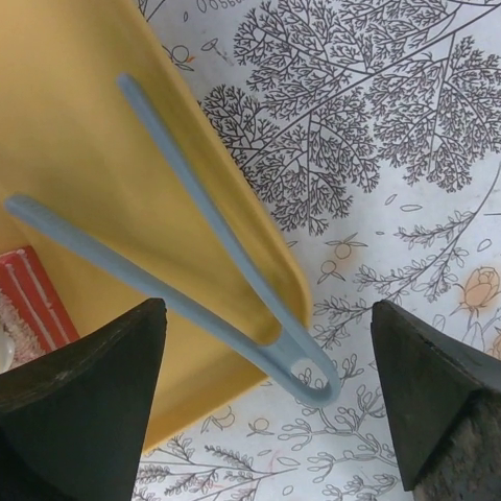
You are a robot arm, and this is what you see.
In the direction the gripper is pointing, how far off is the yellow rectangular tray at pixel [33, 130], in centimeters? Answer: Roughly 5.3 centimeters.
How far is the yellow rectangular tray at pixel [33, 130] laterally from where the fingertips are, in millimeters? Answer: I'd say 82 millimeters to the left.
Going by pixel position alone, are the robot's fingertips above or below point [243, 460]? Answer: In the 2D image, the robot's fingertips are above point [243, 460].
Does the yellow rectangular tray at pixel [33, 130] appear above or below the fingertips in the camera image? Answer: The yellow rectangular tray at pixel [33, 130] appears above the fingertips in the camera image.
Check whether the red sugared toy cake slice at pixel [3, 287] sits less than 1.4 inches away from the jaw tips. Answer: No.
